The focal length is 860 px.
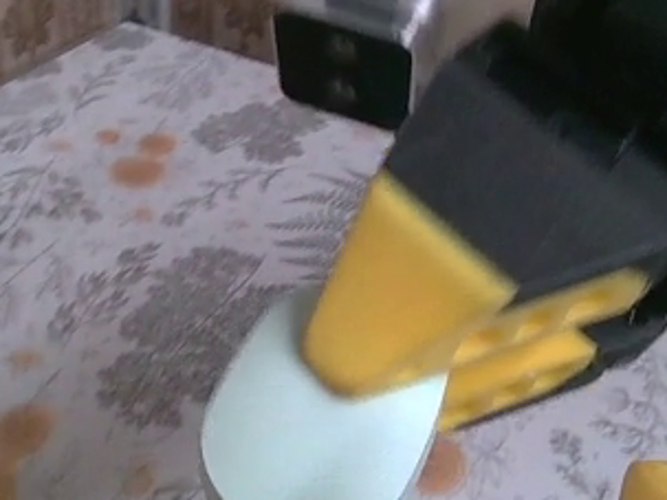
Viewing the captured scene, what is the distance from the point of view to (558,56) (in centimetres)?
18.3

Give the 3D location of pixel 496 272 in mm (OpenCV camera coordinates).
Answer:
(29, 4, 154)

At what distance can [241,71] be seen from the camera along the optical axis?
76.5 cm

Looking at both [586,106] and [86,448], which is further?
[86,448]

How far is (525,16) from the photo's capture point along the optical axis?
0.701 feet

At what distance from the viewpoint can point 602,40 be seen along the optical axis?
0.570ft

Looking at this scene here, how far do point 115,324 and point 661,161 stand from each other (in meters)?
0.377

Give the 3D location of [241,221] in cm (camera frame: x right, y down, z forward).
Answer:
(-6.4, -2.0, 58.5)

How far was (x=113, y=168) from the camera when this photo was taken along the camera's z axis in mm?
618

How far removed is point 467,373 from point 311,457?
4.4 cm

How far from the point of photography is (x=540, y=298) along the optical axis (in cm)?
15.8

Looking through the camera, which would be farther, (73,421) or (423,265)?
(73,421)

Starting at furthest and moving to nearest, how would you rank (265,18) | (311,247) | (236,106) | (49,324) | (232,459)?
1. (265,18)
2. (236,106)
3. (311,247)
4. (49,324)
5. (232,459)

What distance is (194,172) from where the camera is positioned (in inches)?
24.59

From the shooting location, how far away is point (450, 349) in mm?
159

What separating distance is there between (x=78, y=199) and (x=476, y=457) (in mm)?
316

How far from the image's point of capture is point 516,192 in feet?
0.533

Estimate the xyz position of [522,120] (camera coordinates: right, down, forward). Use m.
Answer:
(0.037, -0.026, 0.171)

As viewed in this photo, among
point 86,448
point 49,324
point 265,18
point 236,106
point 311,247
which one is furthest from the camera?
point 265,18

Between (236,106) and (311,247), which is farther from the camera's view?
(236,106)

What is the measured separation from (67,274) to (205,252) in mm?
88

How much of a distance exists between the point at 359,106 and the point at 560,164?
9.1 centimetres

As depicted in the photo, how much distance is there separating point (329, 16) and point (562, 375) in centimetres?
10.6
